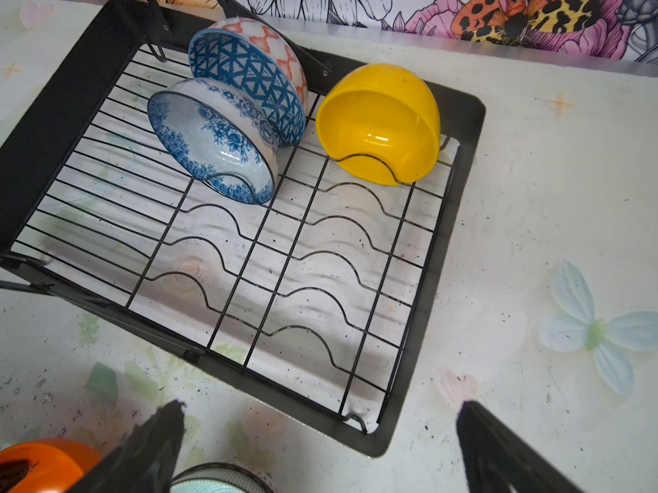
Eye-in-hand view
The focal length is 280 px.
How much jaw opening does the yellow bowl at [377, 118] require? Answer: 10.5 cm
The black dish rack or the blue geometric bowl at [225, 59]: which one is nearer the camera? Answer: the blue geometric bowl
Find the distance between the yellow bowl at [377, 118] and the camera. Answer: 26.1 cm
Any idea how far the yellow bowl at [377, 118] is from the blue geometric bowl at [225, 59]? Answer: 13.8 cm
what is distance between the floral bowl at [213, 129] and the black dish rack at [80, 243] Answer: 18.9 cm
